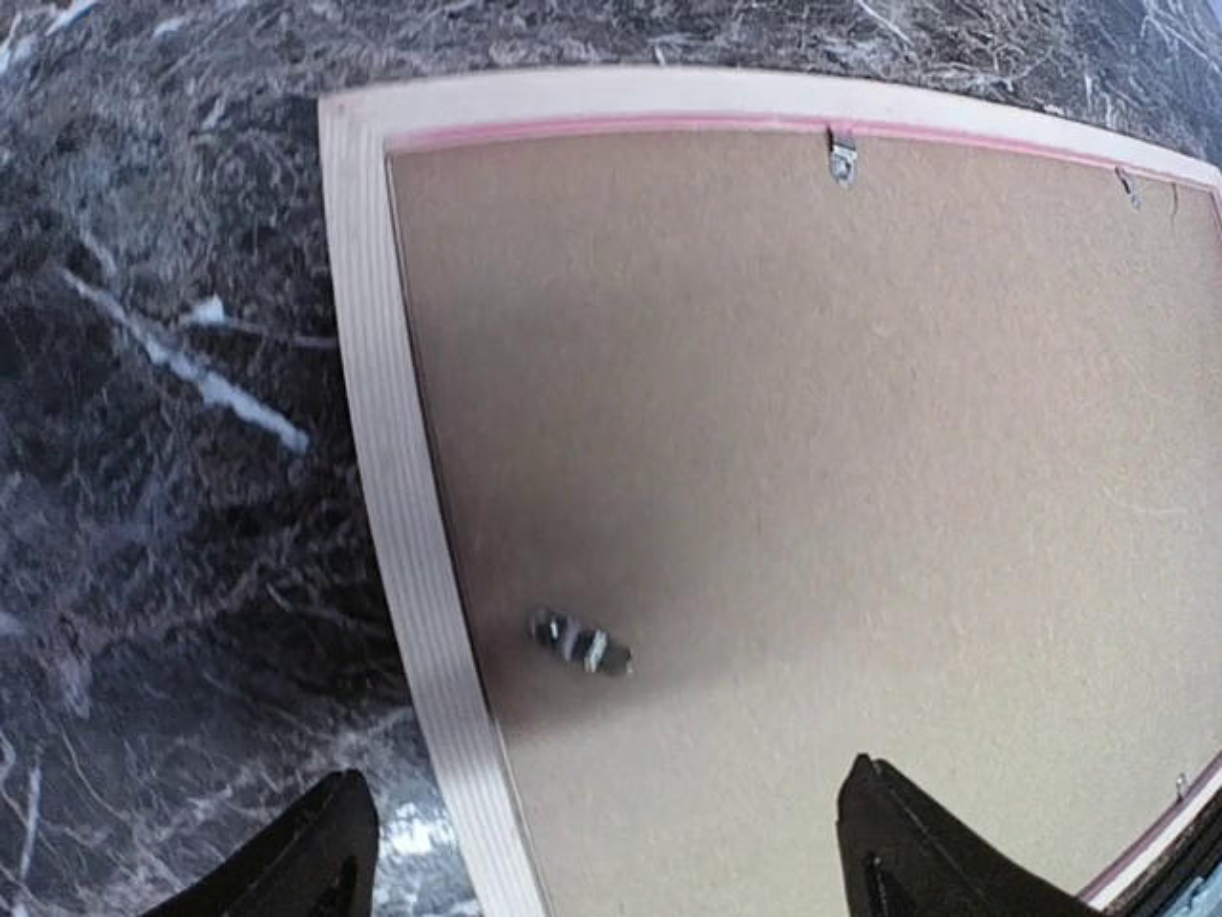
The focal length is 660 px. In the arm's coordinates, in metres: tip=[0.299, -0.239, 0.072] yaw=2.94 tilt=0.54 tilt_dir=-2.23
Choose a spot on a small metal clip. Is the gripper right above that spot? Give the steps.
Small metal clip: pixel (842, 142)
Going straight down, the gripper lands at: (552, 714)
Offset right in the image: about 0.088 m
Offset up in the image: about 0.152 m
Image right, in the arm's axes = (cos(yaw), sin(yaw)) = (cos(2.94), sin(2.94)) = (-0.980, 0.200)
Image up, in the arm's axes = (-sin(yaw), cos(yaw)) = (-0.200, -0.980)
Move = offset right * image right + offset up * image up = 0.088 * (-0.980, 0.200) + 0.152 * (-0.200, -0.980) = (-0.117, -0.131) m
New position = tip + move = (0.299, -0.239) + (-0.117, -0.131) = (0.182, -0.370) m
Distance to move = sqrt((-0.117)^2 + (-0.131)^2) = 0.176 m
Lined up (within 0.02 m)? 0.176 >= 0.02, so no
